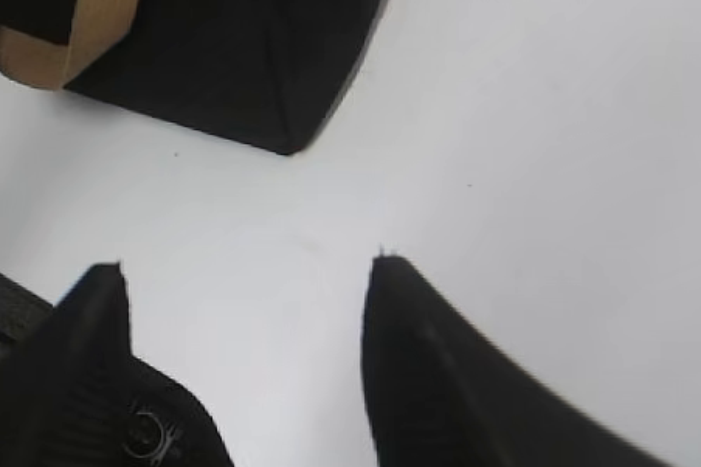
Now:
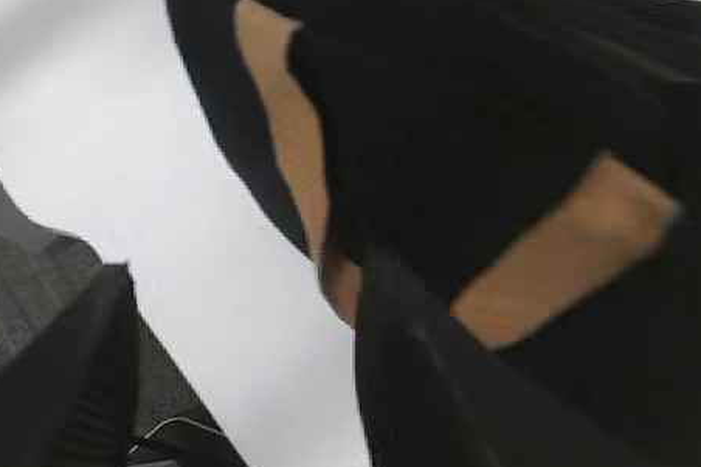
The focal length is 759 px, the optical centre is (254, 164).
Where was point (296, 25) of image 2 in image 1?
out of view
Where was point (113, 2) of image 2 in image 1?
out of view
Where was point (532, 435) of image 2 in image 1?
on the gripper
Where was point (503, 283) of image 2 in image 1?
out of view
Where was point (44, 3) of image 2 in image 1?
out of view
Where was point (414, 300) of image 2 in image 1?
on the gripper
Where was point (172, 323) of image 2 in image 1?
out of view
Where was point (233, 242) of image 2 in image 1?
out of view
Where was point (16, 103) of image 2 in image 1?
out of view
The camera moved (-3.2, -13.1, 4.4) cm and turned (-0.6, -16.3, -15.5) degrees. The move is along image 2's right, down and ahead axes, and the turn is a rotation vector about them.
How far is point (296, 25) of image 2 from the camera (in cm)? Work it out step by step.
In image 1: out of view, so can't triangulate
Estimated depth ≈ 26.6 cm
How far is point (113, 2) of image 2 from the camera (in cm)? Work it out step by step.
In image 1: out of view, so can't triangulate
Estimated depth ≈ 54.1 cm
